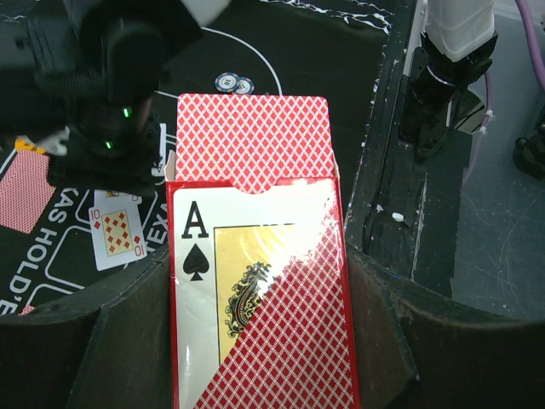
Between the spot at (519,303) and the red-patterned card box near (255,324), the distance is 0.48 m.
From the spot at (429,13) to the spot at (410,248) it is 0.29 m.
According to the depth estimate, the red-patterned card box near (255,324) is 0.11 m from the camera.
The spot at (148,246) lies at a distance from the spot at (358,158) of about 0.32 m.
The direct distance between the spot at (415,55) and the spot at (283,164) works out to 0.58 m.
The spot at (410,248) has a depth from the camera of 0.46 m.
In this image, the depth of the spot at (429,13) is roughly 0.38 m.
